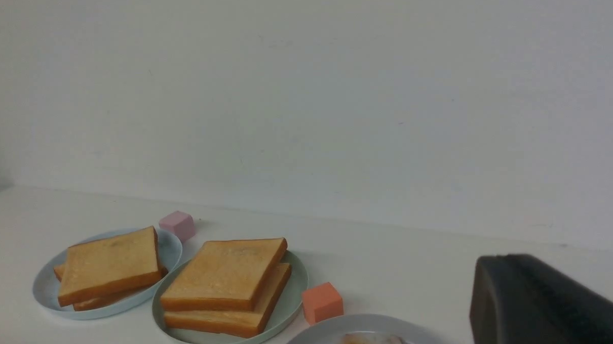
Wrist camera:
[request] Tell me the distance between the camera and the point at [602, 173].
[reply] ~561 millimeters
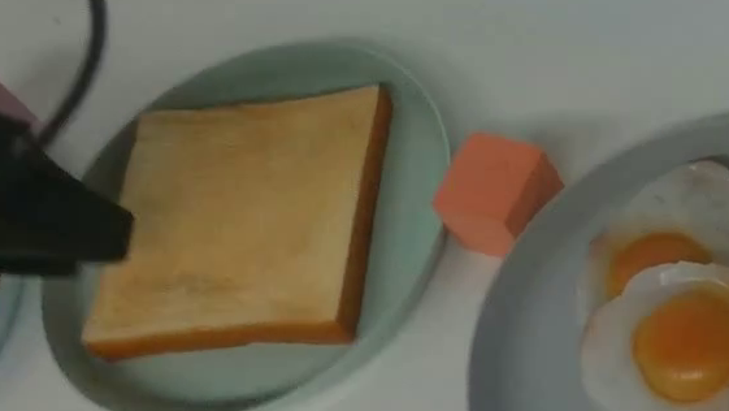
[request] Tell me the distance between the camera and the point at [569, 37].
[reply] ~516 millimeters
